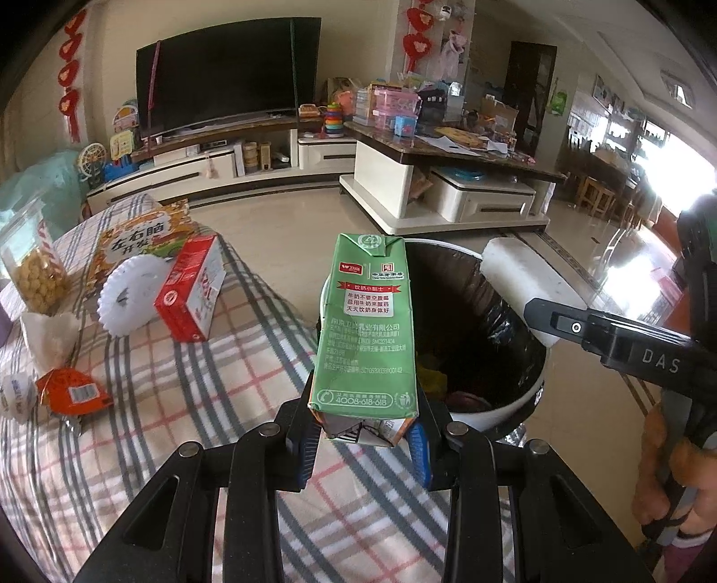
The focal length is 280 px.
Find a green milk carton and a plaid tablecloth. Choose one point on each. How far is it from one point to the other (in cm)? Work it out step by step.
Green milk carton: pixel (368, 328), depth ≈ 9.5 cm
Plaid tablecloth: pixel (148, 404), depth ≈ 15.1 cm
Difference in the image plane ≈ 17.4 cm
Depth difference = 15.1 − 9.5 = 5.6 cm
Distance = √(difference in the image plane² + depth difference²) = √(17.4² + 5.6²) = 18.3 cm
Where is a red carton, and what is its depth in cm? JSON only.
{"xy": [191, 292], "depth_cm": 17.3}
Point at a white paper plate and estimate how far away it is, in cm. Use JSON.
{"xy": [130, 296], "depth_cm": 17.4}
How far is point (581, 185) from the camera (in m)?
2.381
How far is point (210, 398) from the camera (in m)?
0.165
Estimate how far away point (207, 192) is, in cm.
140.6
